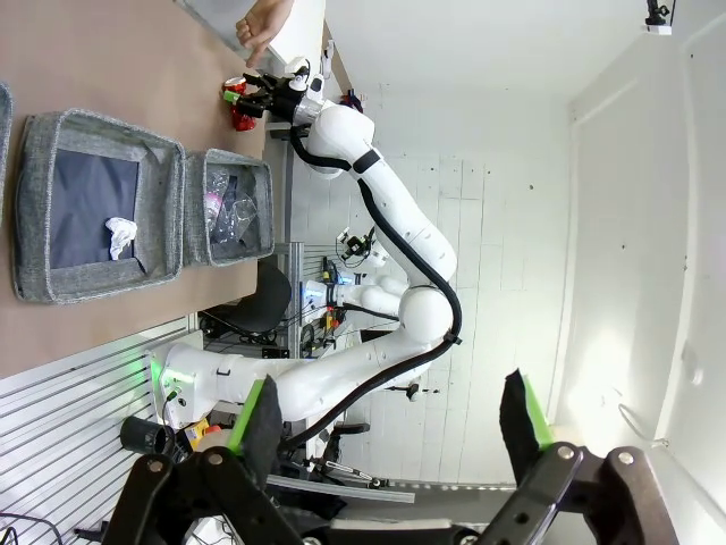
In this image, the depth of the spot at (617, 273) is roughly 244.9 cm.
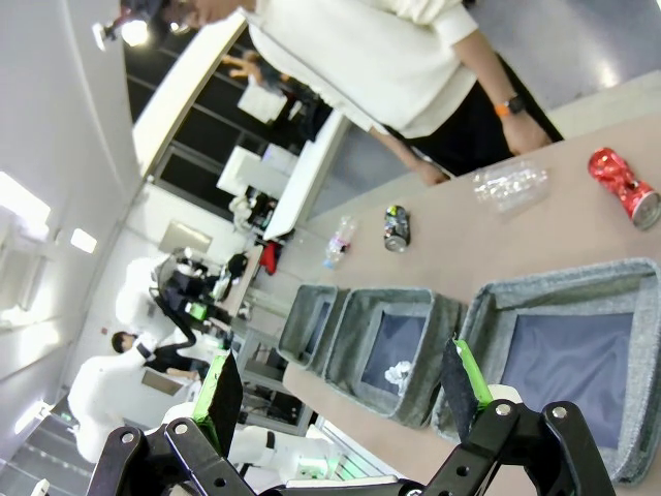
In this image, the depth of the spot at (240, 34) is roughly 463.5 cm.
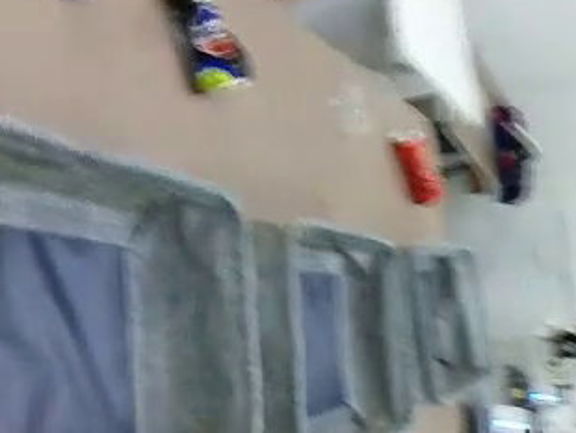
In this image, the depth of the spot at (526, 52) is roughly 339.3 cm.
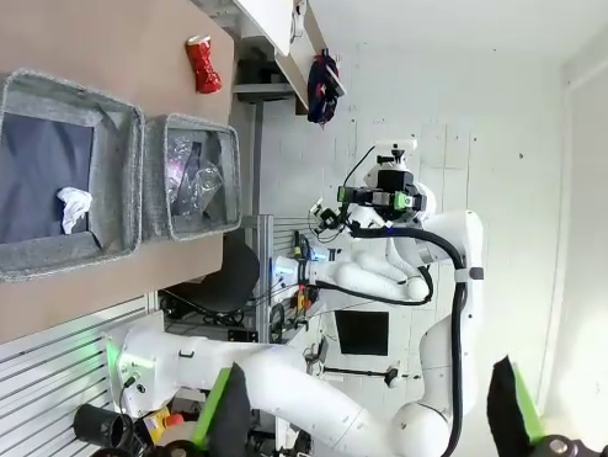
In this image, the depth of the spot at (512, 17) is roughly 258.0 cm.
